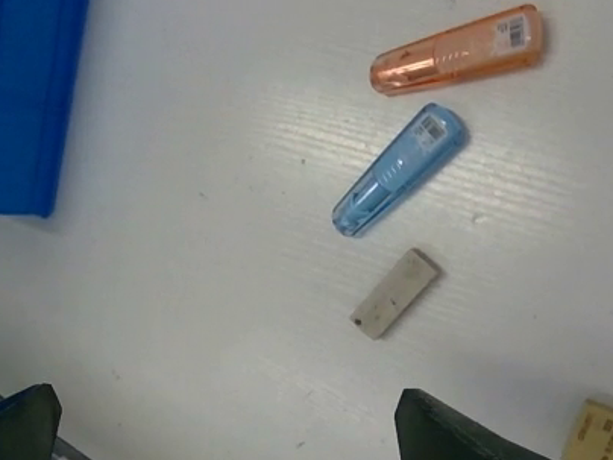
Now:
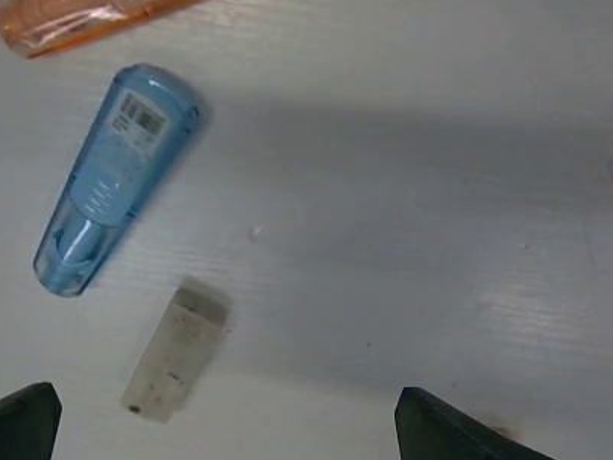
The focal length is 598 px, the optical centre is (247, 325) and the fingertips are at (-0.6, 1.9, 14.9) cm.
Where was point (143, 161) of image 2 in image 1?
[424, 154]
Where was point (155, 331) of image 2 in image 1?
[389, 272]
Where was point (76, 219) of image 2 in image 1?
[371, 183]
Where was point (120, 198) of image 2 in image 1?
[402, 174]
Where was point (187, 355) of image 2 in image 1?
[407, 287]
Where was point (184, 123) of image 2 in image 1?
[455, 138]
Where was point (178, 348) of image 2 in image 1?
[403, 281]
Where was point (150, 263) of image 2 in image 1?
[403, 225]
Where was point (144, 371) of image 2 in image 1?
[374, 297]
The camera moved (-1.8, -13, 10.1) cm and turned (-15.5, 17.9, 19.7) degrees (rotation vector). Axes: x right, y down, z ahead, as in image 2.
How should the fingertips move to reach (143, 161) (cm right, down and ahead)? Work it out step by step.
In image 1: (424, 154)
Lens distortion: small
Without the rotation = (424, 154) rotated by (15.5, -17.9, -19.7) degrees = (141, -55)
Disparity in y = -55 − 161 = -216 px
Pixels from centre = -55 − 325 = -380 px
Depth = (focal length × move down − pixels from centre × move ahead) / disparity = (598 × (-13) − (-380) × 10.1) / (-216) = (-7774 − (-3838)) / (-216) = -3936 / (-216) = 18.2 cm
Right of the camera = (x − centre x) × depth / focal length = (143 − 247) × 18.2 / 598 = -3.2 cm
Down from the camera = (y − centre y) × depth / focal length = (161 − 325) × 18.2 / 598 = -5.0 cm
From the fingertips = (right, down, depth) − fingertips = (-3.2, -5.0, 18.2) − (-0.6, 1.9, 14.9) = (-2.6, -6.9, 3.3) cm
Would the fingertips close on that exact spot? no
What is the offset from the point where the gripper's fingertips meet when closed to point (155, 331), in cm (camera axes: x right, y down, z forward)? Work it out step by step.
In image 1: (389, 272)
Lens distortion: small
Without the rotation = (389, 272) rotated by (15.5, -17.9, -19.7) degrees = (149, 90)
Disparity in y = 90 − 331 = -241 px
Pixels from centre = 90 − 325 = -235 px
Depth = (focal length × move down − pixels from centre × move ahead) / disparity = (598 × (-13) − (-235) × 10.1) / (-241) = (-7774 − (-2373.5)) / (-241) = -5400.5 / (-241) = 22.4 cm
Right of the camera = (x − centre x) × depth / focal length = (155 − 247) × 22.4 / 598 = -3.4 cm
Down from the camera = (y − centre y) × depth / focal length = (331 − 325) × 22.4 / 598 = 0.2 cm
From the fingertips = (right, down, depth) − fingertips = (-3.4, 0.2, 22.4) − (-0.6, 1.9, 14.9) = (-2.8, -1.7, 7.5) cm
Would the fingertips close on that exact spot? no
